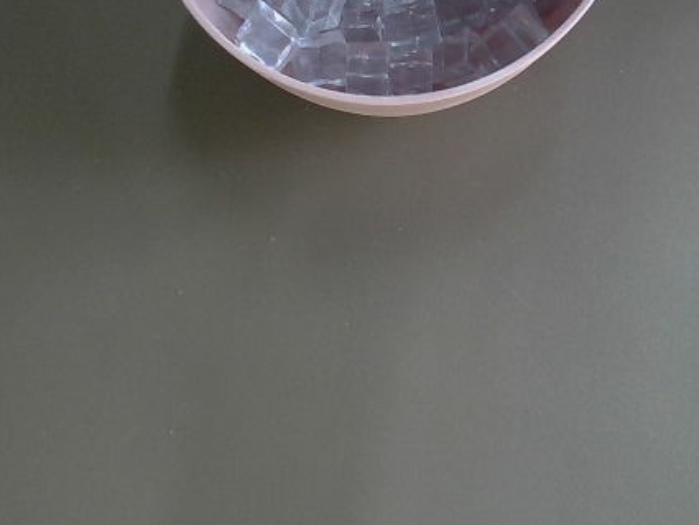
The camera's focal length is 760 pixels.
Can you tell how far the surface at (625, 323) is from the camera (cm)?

37.2

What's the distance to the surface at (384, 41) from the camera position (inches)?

13.4

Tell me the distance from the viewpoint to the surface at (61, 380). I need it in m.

0.391

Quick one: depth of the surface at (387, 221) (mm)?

389

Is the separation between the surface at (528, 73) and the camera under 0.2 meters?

No.

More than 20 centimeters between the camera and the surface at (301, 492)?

Yes.

